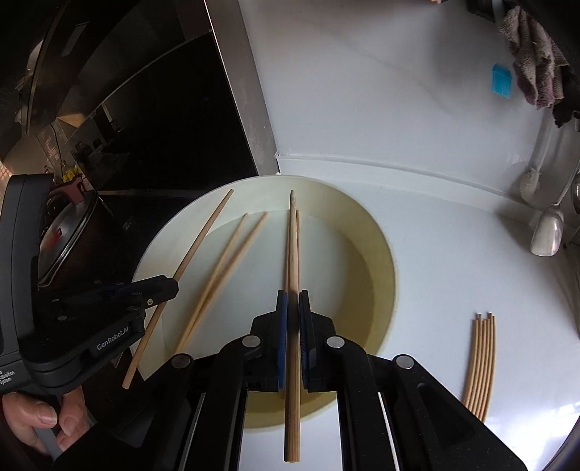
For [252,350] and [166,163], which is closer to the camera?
[252,350]

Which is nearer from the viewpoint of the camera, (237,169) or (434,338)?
(434,338)

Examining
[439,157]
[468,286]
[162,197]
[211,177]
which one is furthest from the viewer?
[162,197]

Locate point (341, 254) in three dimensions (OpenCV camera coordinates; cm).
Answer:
(5.9, 0.8, 25.7)

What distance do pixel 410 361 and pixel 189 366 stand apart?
7.7 centimetres

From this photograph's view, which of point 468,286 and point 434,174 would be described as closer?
point 468,286

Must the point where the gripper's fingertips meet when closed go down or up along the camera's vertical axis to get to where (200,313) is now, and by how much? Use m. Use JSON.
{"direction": "down", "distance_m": 0.041}

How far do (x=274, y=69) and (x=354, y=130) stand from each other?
15.8cm

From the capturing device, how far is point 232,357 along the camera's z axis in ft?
0.22

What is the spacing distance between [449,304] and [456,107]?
10.63 inches

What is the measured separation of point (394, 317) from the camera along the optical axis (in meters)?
0.15

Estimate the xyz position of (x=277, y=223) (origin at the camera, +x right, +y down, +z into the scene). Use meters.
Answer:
(-0.019, -0.033, 0.302)

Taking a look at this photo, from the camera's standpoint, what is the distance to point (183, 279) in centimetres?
27.3

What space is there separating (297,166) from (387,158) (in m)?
0.16

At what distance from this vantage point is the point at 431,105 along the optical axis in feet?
0.72

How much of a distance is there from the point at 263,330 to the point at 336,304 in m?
0.15

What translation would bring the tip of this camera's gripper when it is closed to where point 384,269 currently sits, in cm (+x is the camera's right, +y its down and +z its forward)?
(8.6, -1.6, 6.7)

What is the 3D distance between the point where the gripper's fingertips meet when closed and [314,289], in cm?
11.0

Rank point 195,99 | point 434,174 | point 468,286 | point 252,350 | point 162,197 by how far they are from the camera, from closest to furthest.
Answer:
point 252,350 → point 468,286 → point 195,99 → point 434,174 → point 162,197

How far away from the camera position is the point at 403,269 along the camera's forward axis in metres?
0.26

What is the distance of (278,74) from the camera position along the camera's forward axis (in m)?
0.26

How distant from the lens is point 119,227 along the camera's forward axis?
29.9 cm

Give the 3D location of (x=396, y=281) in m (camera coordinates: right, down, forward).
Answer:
(0.085, 0.027, 0.165)

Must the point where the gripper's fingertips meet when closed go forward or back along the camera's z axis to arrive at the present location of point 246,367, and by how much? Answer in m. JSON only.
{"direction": "back", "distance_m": 0.061}

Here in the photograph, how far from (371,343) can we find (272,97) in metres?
0.36

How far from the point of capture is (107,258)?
0.808ft

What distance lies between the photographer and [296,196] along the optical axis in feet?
0.95
